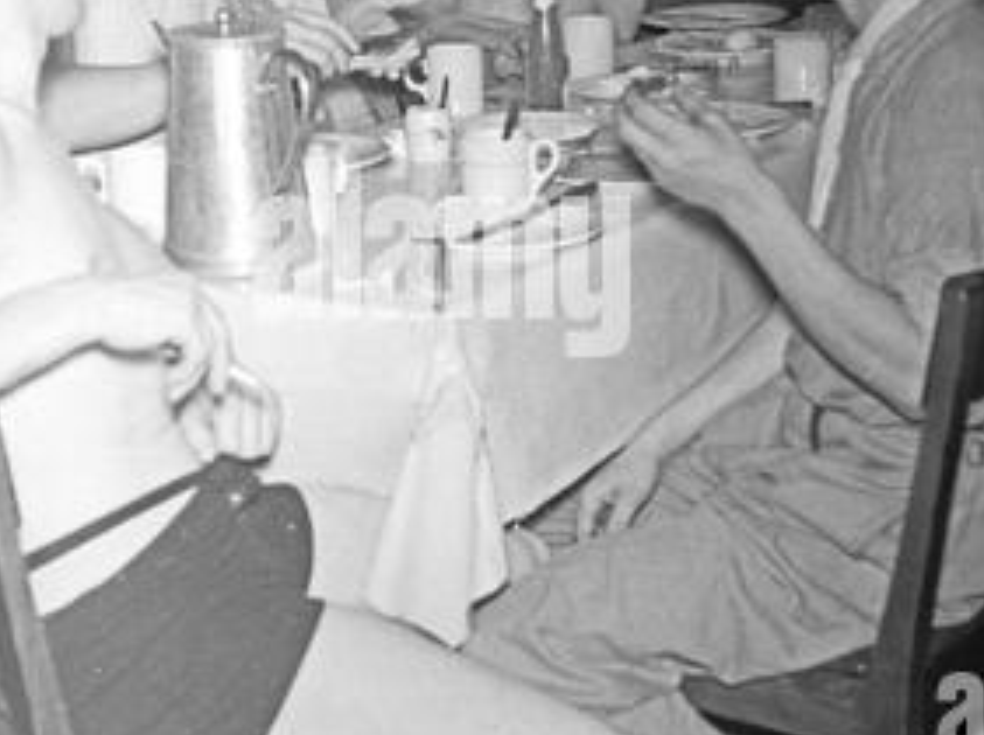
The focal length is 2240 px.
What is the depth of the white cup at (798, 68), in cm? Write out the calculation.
Endpoints: (801, 30), (801, 104)
Real size ≈ 6.5 cm
Size in pixels = 104 − 30 = 74 px
Distance = focal length × real size / size in pixels = 2240 × 6.5 / 74 = 196.8 cm
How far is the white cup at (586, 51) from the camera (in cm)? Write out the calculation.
Endpoints: (589, 12), (588, 78)
Real size ≈ 5.8 cm
Size in pixels = √((589 − 588)² + (78 − 12)²) = 66 px
Distance = focal length × real size / size in pixels = 2240 × 5.8 / 66 = 196.8 cm
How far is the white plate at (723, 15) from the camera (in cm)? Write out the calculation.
Endpoints: (643, 17), (786, 17)
Real size ≈ 12.8 cm
Size in pixels = 786 − 643 = 143 px
Distance = focal length × real size / size in pixels = 2240 × 12.8 / 143 = 200.5 cm
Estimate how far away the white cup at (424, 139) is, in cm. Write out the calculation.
Endpoints: (426, 105), (426, 165)
Real size ≈ 4.7 cm
Size in pixels = 165 − 105 = 60 px
Distance = focal length × real size / size in pixels = 2240 × 4.7 / 60 = 175.5 cm
